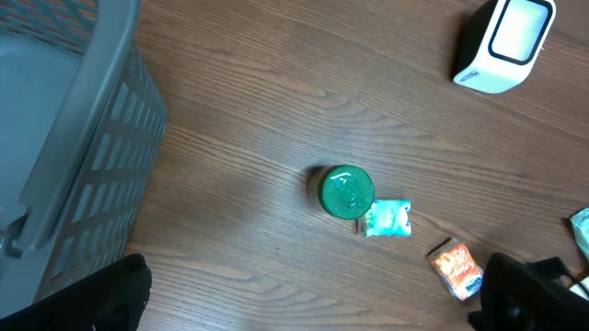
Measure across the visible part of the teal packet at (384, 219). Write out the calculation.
Real span ≈ 4.8 cm
Edges: (384, 199), (384, 234)
Span in the image = 234 - 199 = 35 px
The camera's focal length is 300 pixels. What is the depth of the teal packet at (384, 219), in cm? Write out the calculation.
Distance = focal length · real span / span in the image = 300 · 4.8 / 35 = 41.1 cm
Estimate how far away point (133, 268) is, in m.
0.09
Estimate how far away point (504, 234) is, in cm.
48.0
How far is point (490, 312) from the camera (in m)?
0.09
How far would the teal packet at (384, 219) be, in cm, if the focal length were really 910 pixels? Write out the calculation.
Distance = focal length · real span / span in the image = 910 · 4.8 / 35 = 124.8 cm
